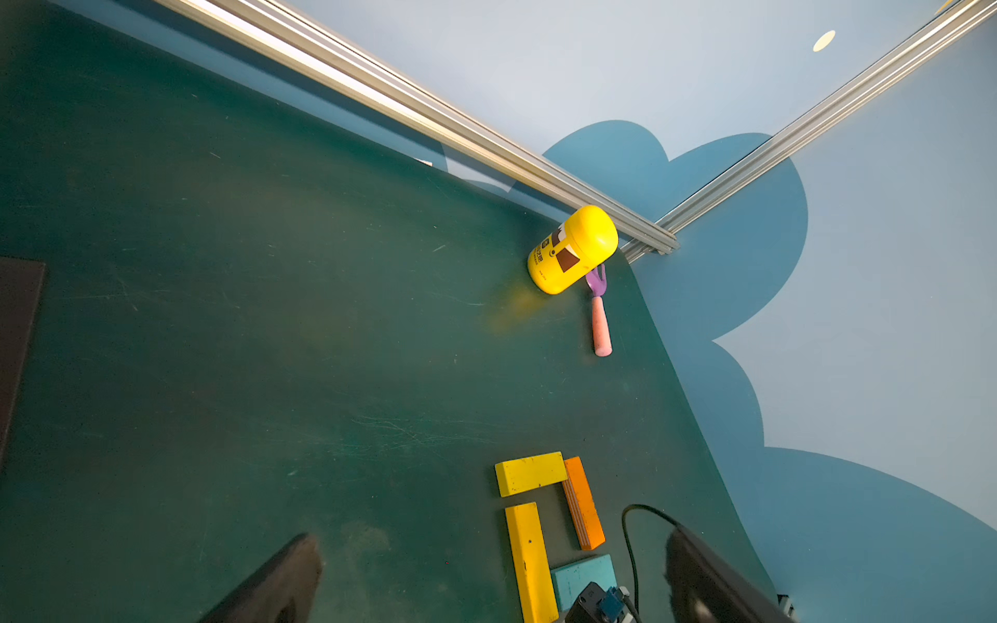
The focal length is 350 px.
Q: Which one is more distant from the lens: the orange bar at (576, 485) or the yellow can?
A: The yellow can.
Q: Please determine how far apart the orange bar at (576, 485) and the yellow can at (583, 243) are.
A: Around 26.4 centimeters.
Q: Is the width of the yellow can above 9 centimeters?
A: No.
